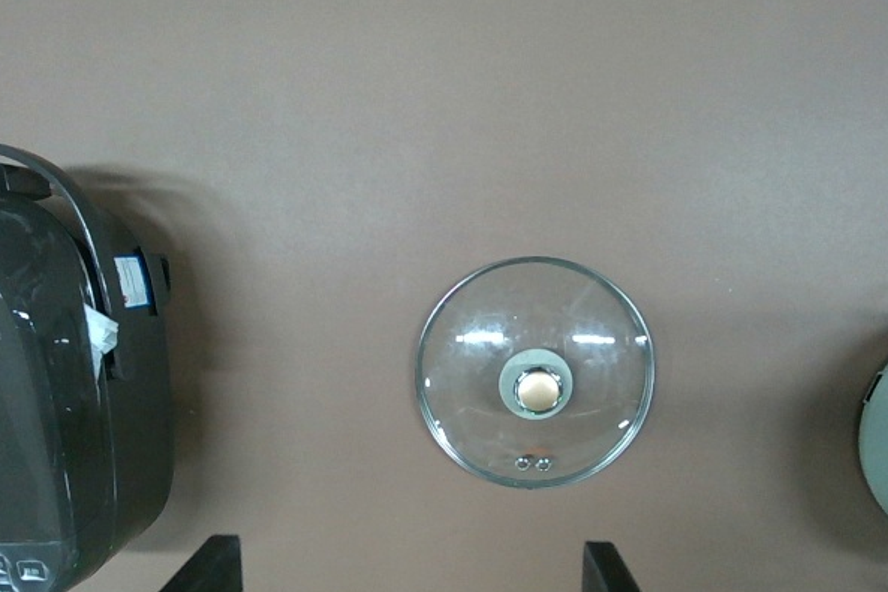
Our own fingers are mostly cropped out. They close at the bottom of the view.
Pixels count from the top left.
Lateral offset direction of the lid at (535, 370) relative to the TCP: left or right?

right

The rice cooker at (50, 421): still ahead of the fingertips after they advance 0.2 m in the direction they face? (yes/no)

yes

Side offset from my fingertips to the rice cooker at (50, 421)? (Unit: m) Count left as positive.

+0.289

